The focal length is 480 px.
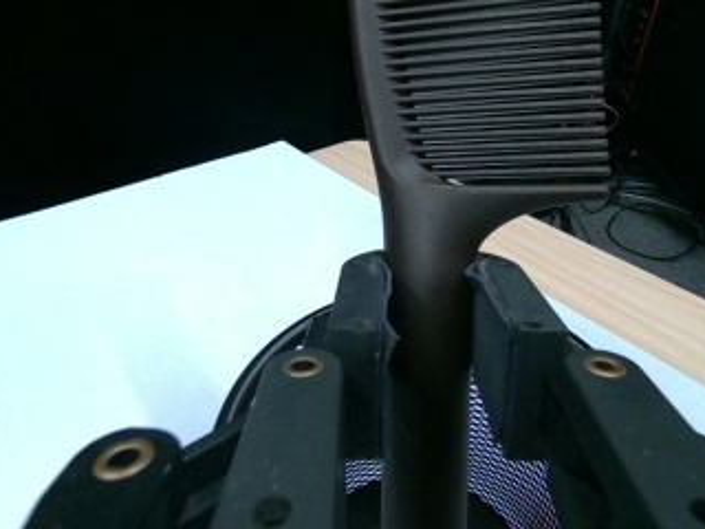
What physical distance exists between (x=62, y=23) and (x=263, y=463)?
844mm

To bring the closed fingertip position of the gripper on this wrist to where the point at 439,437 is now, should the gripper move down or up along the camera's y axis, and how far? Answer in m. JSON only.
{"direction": "down", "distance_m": 0.026}

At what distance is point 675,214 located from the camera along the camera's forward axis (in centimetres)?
152.8

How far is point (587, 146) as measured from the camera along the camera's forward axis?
80 millimetres

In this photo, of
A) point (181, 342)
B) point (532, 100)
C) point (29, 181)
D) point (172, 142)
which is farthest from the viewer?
point (172, 142)

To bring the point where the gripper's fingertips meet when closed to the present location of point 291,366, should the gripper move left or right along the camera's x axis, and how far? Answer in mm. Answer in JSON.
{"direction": "left", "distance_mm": 25}

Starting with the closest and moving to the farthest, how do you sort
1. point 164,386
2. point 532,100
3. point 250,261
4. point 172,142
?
point 532,100 → point 164,386 → point 250,261 → point 172,142

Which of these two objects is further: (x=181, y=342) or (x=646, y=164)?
(x=646, y=164)

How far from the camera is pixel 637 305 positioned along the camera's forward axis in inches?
11.16

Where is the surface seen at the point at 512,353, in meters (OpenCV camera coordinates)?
(0.023, 0.013, 0.068)

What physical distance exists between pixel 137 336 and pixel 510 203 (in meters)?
0.234

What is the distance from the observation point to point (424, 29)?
8.9cm

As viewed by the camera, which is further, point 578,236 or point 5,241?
point 578,236

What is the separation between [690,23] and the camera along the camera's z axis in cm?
133.6

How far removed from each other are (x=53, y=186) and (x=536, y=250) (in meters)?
0.743

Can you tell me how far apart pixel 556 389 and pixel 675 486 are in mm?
22

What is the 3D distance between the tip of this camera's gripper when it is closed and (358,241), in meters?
0.219

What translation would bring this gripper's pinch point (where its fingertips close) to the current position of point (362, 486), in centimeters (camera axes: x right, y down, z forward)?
(-1.3, 7.8, 7.1)

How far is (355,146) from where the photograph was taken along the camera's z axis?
489mm

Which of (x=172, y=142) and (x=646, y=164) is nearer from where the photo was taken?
(x=172, y=142)

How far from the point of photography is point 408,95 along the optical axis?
3.57 inches

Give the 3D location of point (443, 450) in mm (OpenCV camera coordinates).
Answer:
(17, 35, 90)

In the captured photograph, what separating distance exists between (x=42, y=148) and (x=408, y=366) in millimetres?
825

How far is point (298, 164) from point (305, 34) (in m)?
0.718

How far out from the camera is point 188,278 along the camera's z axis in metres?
0.302

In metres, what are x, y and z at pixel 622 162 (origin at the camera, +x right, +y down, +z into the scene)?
(1.053, -0.400, 1.788)

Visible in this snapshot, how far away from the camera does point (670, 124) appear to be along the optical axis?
4.749 ft
